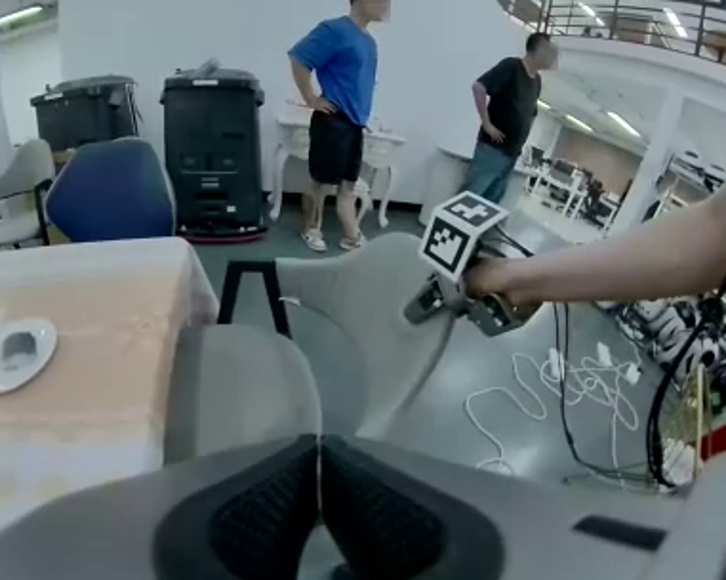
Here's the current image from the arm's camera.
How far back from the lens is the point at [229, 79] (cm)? The range from the camera to the point at [229, 79] is 119.8 cm.
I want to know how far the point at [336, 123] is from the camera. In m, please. In this image, the depth of the point at [336, 123] is roughly 1.424 m.
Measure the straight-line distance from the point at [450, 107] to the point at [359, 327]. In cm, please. Measured point to point, the point at [450, 107] and the point at [359, 327] are 266.2 cm apart.
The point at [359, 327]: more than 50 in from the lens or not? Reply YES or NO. NO
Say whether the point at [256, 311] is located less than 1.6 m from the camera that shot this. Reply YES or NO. YES
